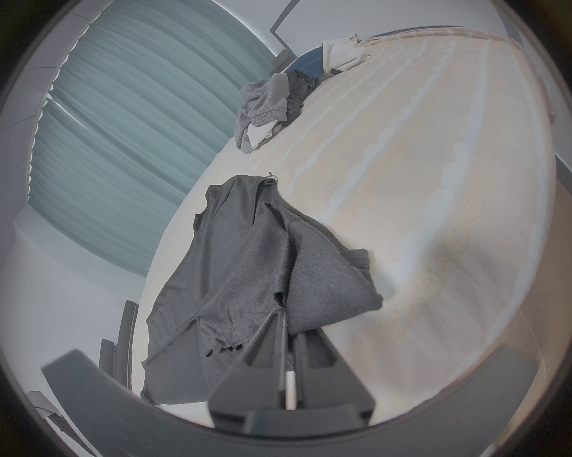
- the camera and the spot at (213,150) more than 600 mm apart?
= Yes
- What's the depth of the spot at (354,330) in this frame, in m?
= 0.078
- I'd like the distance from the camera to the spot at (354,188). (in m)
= 0.127
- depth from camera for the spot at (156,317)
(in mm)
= 318
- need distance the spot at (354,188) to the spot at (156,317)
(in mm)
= 548
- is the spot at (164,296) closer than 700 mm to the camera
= Yes
